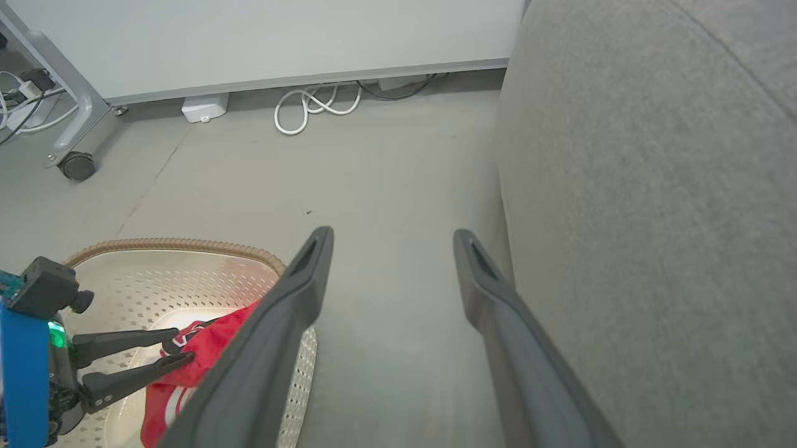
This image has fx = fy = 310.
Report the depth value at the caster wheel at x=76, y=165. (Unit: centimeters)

61 centimeters from the camera.

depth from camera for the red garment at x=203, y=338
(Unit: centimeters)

Estimated at 29 centimeters.

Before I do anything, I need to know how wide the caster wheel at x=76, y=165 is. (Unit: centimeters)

Close to 7 centimeters.

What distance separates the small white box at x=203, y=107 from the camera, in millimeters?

Somewhere near 688 millimeters.

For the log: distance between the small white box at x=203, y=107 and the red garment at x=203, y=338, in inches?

24 inches

